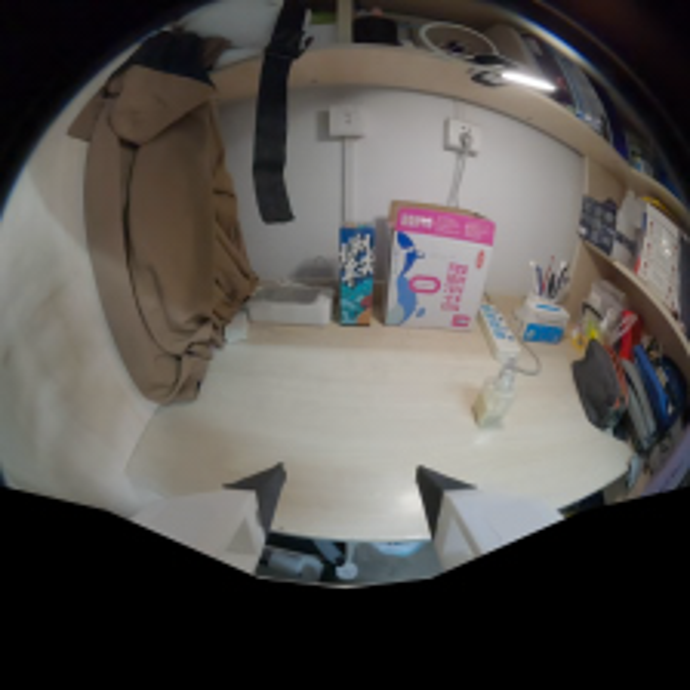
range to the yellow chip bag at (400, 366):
Can't see any yellow chip bag.
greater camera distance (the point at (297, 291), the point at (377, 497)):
The point at (297, 291).
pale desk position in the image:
(309, 417)
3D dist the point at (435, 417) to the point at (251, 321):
0.481 m.
